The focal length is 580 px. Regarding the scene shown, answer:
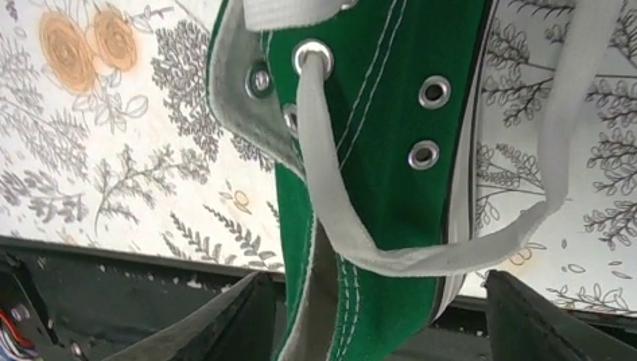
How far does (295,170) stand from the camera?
146 mm

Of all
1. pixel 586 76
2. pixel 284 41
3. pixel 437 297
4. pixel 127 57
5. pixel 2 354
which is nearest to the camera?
pixel 284 41

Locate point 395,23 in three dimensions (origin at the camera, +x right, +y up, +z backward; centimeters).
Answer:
(1.7, 3.3, -12.4)

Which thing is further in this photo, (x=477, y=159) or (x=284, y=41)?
(x=477, y=159)

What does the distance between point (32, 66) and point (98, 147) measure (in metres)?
0.054

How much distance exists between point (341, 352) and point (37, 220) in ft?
1.015

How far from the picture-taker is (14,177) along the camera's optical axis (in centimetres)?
39.7

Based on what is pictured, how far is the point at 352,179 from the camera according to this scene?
13.8cm

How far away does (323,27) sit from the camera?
124mm

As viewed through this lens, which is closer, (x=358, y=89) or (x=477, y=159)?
(x=358, y=89)

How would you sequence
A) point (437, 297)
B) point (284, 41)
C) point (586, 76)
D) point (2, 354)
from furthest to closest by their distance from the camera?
point (2, 354) > point (437, 297) > point (586, 76) > point (284, 41)

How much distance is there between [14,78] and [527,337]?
1.068 feet

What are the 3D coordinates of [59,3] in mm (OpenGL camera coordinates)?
(-119, 82, -288)

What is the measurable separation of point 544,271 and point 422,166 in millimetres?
78

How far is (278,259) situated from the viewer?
274mm

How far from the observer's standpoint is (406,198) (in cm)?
14.6

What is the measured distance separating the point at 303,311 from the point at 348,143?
51 mm

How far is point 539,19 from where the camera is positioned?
0.159m

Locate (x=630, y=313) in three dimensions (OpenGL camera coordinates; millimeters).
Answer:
(102, -43, -178)

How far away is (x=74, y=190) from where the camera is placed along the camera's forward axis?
35.8cm

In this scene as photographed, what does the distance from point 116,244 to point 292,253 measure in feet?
0.729

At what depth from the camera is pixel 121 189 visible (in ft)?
1.070

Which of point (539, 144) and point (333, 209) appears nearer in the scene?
point (333, 209)
